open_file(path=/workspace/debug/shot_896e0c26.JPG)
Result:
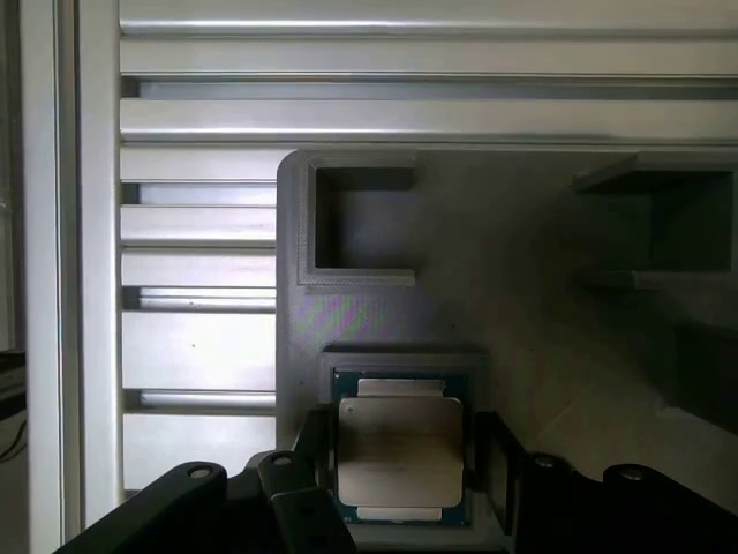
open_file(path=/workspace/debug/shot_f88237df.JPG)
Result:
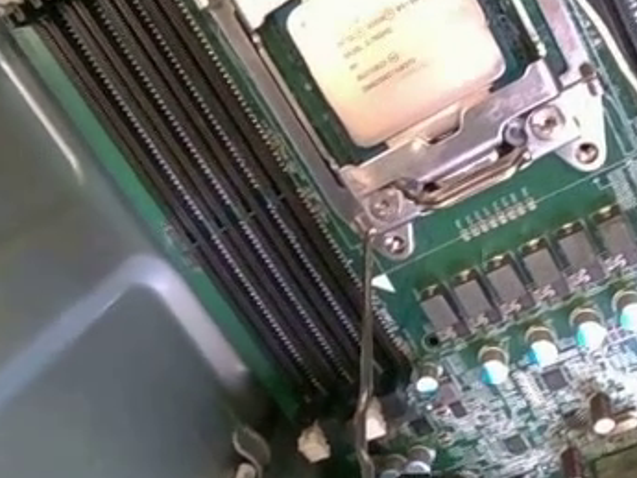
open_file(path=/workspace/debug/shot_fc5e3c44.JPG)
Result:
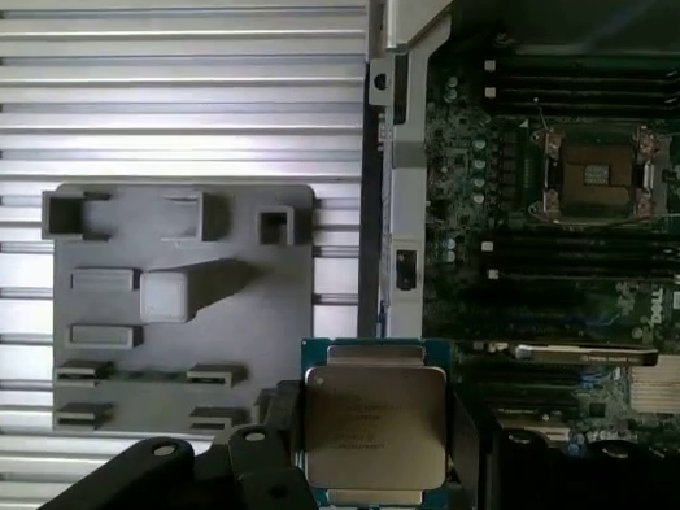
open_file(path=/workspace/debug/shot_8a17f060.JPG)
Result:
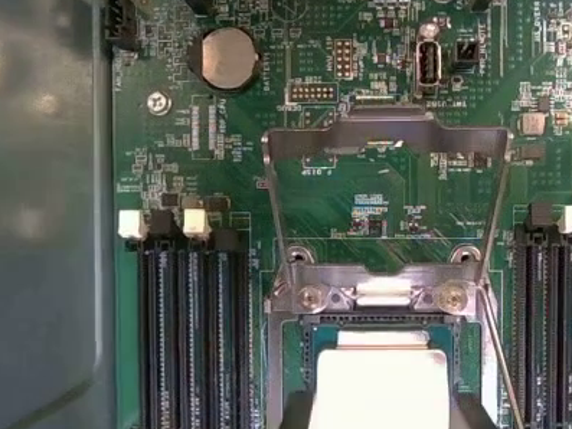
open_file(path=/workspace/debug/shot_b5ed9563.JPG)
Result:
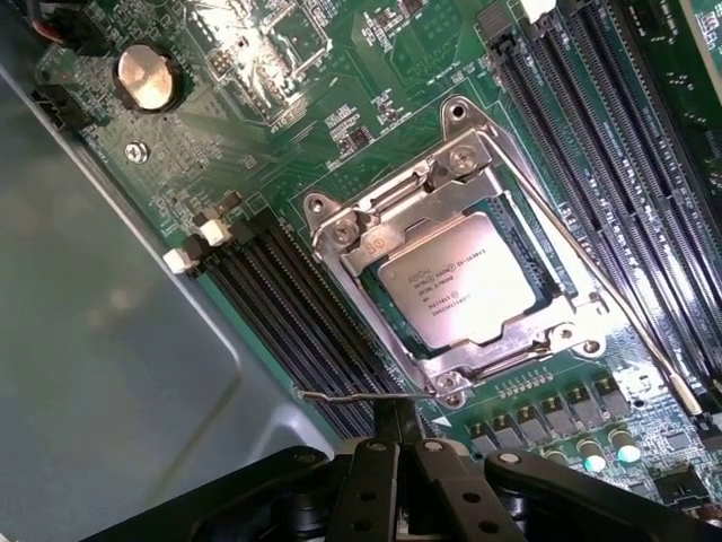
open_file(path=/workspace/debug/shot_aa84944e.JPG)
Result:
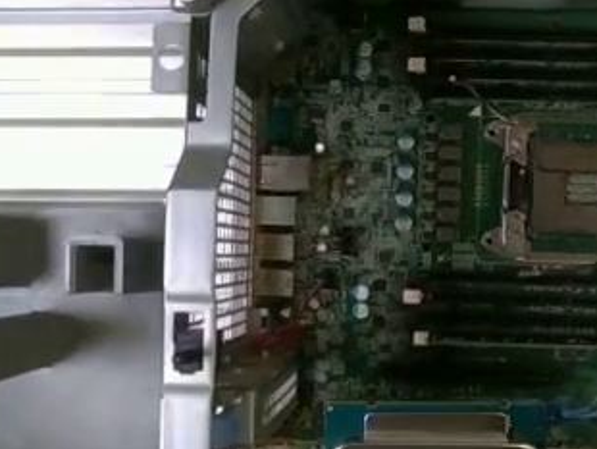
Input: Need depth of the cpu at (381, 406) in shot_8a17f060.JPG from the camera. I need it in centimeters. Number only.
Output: 17.9
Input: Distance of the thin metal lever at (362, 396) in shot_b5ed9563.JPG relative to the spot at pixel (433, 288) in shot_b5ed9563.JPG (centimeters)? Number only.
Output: 5.8
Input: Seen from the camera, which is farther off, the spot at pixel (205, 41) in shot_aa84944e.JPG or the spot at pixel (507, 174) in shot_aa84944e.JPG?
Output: spot at pixel (507, 174) in shot_aa84944e.JPG
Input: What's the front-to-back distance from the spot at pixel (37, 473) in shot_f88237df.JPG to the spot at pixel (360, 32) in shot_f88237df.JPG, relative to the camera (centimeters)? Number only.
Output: 2.3
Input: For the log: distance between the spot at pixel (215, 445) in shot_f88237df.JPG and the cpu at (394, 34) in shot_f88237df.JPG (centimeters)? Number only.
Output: 12.4
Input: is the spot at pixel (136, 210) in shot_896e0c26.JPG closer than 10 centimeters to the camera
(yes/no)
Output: no
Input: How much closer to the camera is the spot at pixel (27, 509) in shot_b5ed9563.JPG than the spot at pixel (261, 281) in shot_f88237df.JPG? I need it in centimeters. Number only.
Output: 11.1
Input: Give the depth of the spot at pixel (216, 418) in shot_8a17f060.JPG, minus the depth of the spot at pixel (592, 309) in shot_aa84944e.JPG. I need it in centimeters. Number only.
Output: -17.9
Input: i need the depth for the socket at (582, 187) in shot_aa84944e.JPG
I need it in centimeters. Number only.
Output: 37.4
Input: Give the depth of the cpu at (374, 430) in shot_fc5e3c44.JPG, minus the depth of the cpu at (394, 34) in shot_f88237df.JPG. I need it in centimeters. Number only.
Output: -3.2
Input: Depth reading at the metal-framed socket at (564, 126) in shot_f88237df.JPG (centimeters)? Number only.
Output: 17.3
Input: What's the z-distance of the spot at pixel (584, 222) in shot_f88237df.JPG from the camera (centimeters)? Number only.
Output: 18.8
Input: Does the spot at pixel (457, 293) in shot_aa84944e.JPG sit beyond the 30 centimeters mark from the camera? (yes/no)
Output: yes
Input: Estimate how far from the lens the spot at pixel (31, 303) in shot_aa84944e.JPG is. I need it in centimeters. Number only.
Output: 43.2
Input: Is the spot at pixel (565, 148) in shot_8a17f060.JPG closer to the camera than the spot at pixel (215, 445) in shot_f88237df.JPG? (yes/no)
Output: yes
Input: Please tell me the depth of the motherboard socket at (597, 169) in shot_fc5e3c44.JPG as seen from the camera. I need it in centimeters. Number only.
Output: 39.0
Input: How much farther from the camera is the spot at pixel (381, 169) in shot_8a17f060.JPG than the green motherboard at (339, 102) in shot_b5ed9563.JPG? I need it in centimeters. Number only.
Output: 4.5
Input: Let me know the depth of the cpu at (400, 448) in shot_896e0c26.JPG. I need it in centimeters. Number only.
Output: 14.6
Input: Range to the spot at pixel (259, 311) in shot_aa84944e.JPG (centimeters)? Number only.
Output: 37.2
